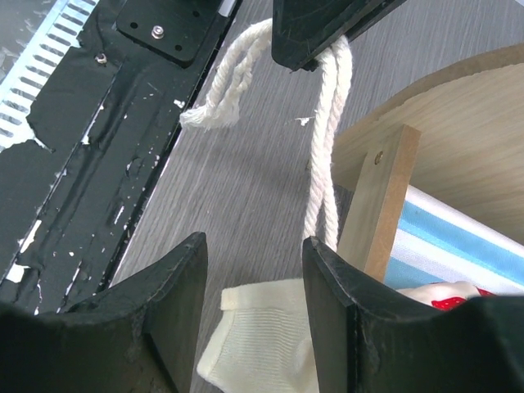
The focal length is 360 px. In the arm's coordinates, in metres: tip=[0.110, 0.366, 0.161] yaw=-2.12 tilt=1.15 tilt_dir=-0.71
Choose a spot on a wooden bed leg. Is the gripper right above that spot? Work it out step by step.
Wooden bed leg: pixel (368, 237)
Going straight down, the gripper lands at: (194, 266)
Gap right in the picture ≈ 0.080 m
Gap up in the picture ≈ 0.011 m
Picture right, in the arm's axes = (cos(yaw), sin(yaw)) = (cos(-2.12), sin(-2.12)) = (-0.522, -0.853)
Picture up, in the arm's axes = (-sin(yaw), cos(yaw)) = (0.853, -0.522)
Move = gap right × picture right + gap up × picture up = 0.080 × (-0.522, -0.853) + 0.011 × (0.853, -0.522) = (-0.032, -0.074) m
New position = tip + move = (0.110, 0.366) + (-0.032, -0.074) = (0.078, 0.292) m
Length of the move = √((-0.032)² + (-0.074)²) = 0.081 m
Lined up (within 0.02 m)? 0.081 ≥ 0.02, so no
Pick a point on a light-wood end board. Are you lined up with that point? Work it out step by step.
Light-wood end board: pixel (495, 108)
Going straight down, the gripper lands at: (194, 266)
Gap right in the picture ≈ 0.122 m
Gap up in the picture ≈ 0.072 m
Picture right, in the arm's axes = (cos(yaw), sin(yaw)) = (cos(-2.12), sin(-2.12)) = (-0.522, -0.853)
Picture up, in the arm's axes = (-sin(yaw), cos(yaw)) = (0.853, -0.522)
Move = gap right × picture right + gap up × picture up = 0.122 × (-0.522, -0.853) + 0.072 × (0.853, -0.522) = (-0.002, -0.142) m
New position = tip + move = (0.110, 0.366) + (-0.002, -0.142) = (0.108, 0.224) m
Length of the move = √((-0.002)² + (-0.142)²) = 0.142 m
Lined up (within 0.02 m)? 0.142 ≥ 0.02, so no
